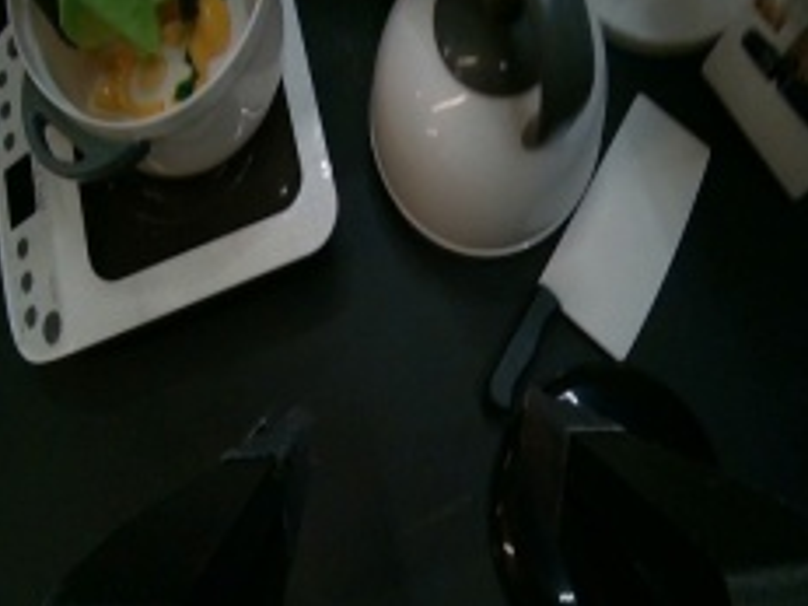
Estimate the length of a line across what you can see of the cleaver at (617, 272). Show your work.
Real size ≈ 5.3 cm
Edges: (561, 245), (658, 293)
Size in the image = sqrt((658 - 561)^2 + (293 - 245)^2) = 108 px
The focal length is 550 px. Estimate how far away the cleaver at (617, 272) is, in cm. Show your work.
Distance from the camera = focal length * real size / size in the image = 550 * 5.3 / 108 = 27.0 cm
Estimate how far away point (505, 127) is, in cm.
24.7
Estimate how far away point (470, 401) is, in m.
0.284
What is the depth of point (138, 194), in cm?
28.3
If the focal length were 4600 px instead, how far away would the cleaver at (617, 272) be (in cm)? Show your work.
Distance from the camera = focal length * real size / size in the image = 4600 * 5.3 / 108 = 225.7 cm
